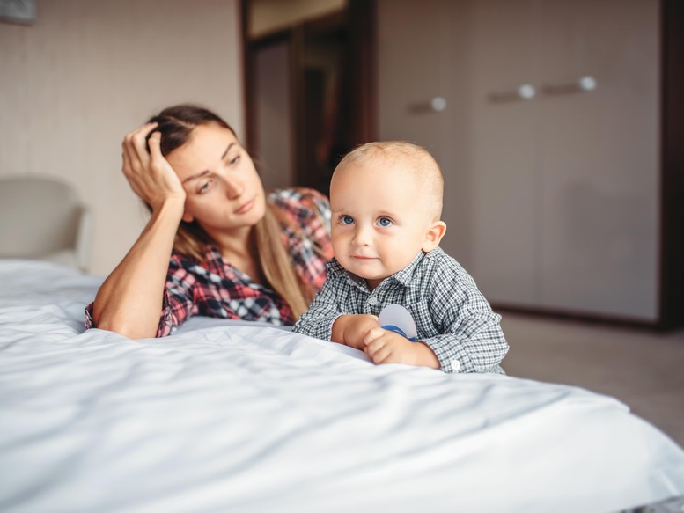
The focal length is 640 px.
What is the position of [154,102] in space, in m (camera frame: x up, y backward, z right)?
(0.90, -3.71, -1.09)

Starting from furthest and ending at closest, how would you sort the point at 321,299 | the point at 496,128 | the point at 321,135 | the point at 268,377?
the point at 321,135 → the point at 496,128 → the point at 321,299 → the point at 268,377

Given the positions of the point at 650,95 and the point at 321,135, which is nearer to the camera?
the point at 650,95

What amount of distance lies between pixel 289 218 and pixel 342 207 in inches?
27.2

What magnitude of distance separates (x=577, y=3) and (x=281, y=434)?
3.39m

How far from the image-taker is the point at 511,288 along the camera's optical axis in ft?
12.3

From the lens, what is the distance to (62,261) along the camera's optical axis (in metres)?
2.68

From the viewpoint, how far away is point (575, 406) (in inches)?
21.6

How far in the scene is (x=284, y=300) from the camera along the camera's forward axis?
4.24 ft

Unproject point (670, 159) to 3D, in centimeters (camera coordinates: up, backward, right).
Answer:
(46, -303, 157)

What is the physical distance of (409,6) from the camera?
13.4ft

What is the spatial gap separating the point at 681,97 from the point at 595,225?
0.73 m

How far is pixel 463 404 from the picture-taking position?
1.83ft

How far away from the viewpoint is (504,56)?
364 centimetres

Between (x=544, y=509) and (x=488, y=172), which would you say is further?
(x=488, y=172)

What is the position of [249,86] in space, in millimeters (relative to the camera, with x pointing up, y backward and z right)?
(1071, -4025, -583)

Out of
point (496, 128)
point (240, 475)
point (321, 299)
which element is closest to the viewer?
point (240, 475)

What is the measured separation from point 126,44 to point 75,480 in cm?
362

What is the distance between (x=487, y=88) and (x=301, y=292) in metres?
2.78

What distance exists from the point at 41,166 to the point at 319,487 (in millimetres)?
3393

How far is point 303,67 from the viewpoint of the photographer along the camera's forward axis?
545 centimetres

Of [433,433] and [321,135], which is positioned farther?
[321,135]

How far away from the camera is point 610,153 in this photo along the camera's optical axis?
3.22m
